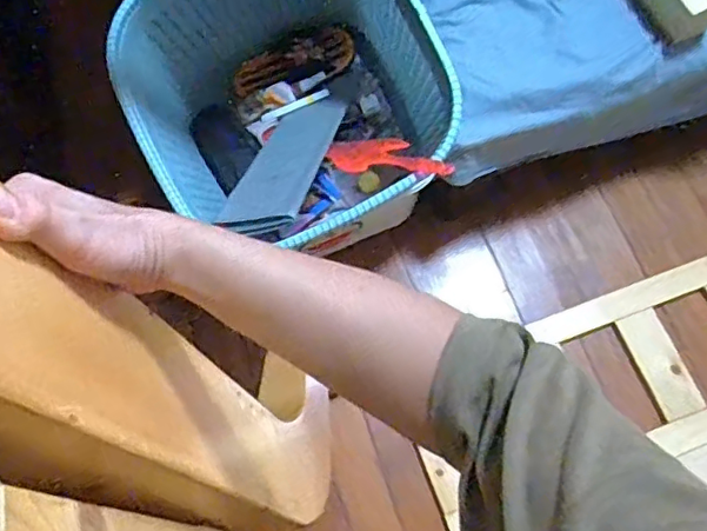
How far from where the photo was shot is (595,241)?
1.35 meters

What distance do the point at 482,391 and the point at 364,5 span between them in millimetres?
870

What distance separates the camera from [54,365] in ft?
0.98

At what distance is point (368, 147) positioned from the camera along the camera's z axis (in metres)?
0.94

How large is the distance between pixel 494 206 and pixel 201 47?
2.009ft

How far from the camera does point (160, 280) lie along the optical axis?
1.164 ft

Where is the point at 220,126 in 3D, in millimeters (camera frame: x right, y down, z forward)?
(-223, -233, 1100)

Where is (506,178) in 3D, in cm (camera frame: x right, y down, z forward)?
(28.9, -16.5, 125.5)

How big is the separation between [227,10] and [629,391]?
3.211 ft

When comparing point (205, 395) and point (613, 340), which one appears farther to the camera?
point (613, 340)

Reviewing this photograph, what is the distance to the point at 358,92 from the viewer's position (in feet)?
3.72

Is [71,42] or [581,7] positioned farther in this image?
[581,7]

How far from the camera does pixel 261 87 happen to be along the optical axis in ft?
3.66

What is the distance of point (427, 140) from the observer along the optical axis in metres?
1.09

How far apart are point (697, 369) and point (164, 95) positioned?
109.9 centimetres

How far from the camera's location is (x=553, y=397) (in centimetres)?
31.6

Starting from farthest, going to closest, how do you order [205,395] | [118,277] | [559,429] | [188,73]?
[188,73] → [205,395] → [118,277] → [559,429]

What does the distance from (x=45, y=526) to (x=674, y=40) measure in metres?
1.14

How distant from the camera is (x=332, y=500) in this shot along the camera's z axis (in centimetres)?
120.2

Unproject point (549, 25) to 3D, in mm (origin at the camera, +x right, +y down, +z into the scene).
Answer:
(341, -417, 1136)

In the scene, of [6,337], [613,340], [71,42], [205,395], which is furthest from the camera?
[613,340]

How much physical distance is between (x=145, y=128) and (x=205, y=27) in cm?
25.8
